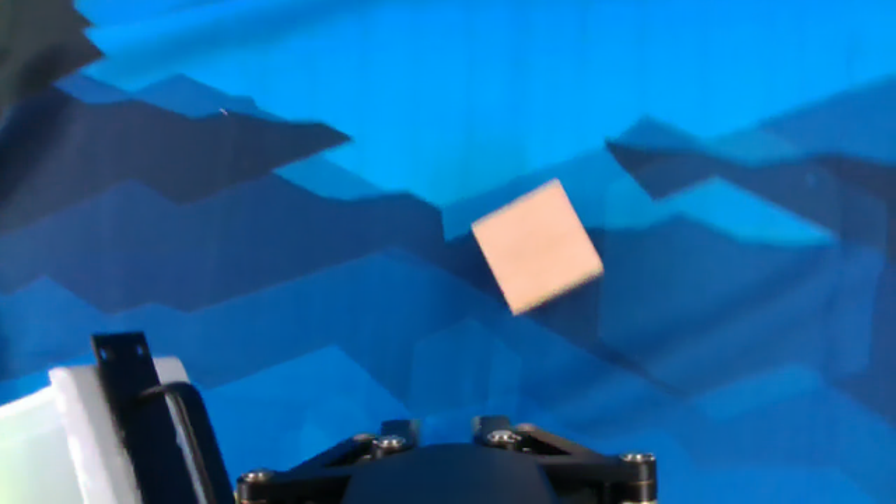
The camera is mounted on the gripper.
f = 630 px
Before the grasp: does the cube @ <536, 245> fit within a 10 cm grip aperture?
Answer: Yes
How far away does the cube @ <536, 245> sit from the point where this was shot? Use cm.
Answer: 38.4 cm
